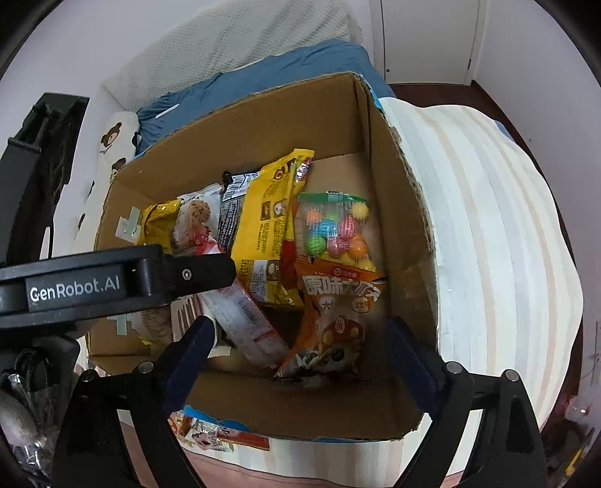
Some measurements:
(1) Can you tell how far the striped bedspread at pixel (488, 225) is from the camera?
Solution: 15.9 cm
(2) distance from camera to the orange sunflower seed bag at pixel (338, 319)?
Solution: 16.5 cm
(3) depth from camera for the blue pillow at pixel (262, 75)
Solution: 100.2 cm
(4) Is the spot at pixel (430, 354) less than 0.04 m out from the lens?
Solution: no
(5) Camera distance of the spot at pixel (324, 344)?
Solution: 16.1 cm
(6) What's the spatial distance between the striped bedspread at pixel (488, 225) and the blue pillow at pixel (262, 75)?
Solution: 133.7 cm
